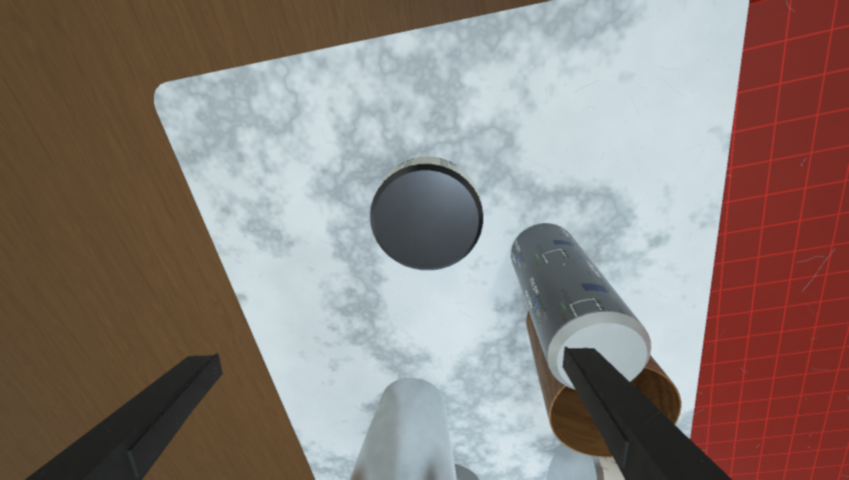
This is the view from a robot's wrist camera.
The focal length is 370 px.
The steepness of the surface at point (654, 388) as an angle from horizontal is 88°.
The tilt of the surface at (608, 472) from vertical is 13°.
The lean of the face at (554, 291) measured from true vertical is 0°.
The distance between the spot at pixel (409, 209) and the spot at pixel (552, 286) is 11.1cm.
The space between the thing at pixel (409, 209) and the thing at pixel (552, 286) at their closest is 3.4cm.
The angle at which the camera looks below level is 66°.
